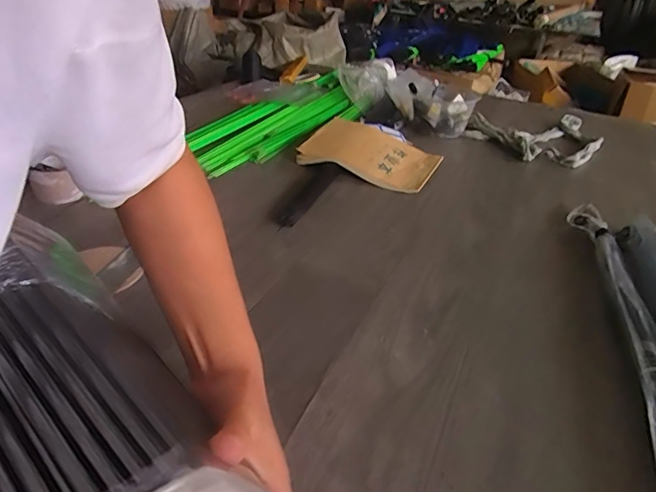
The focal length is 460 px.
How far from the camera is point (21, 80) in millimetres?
210

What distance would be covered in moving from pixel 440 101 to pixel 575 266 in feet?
1.734

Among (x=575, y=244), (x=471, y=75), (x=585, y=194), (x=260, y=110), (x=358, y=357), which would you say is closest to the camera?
(x=358, y=357)

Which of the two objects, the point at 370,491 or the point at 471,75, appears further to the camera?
the point at 471,75

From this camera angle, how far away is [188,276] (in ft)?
1.183

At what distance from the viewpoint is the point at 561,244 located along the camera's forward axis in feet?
2.384

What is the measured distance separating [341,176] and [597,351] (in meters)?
0.512

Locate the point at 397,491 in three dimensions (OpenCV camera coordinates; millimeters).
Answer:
(57, 202, 378)

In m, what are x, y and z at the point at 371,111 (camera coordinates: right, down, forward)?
(0.108, -0.333, 1.144)

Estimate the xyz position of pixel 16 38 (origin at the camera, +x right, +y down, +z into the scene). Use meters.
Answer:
(-0.133, -0.089, 0.196)

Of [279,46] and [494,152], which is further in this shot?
[279,46]

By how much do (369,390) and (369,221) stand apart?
0.364m

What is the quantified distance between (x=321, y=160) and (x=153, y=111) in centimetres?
59.9

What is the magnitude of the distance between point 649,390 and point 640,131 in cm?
98.6

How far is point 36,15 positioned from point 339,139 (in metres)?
0.765

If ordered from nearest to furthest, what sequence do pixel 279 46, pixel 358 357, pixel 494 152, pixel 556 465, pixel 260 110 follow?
pixel 556 465, pixel 358 357, pixel 494 152, pixel 260 110, pixel 279 46

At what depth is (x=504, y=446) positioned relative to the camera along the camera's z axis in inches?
16.75

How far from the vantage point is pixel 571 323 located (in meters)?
0.565

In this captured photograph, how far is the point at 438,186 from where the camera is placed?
88.9 cm

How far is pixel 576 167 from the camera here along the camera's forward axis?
3.170ft

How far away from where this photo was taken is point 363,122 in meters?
1.023

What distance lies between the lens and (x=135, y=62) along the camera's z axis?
0.828ft

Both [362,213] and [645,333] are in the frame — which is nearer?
[645,333]
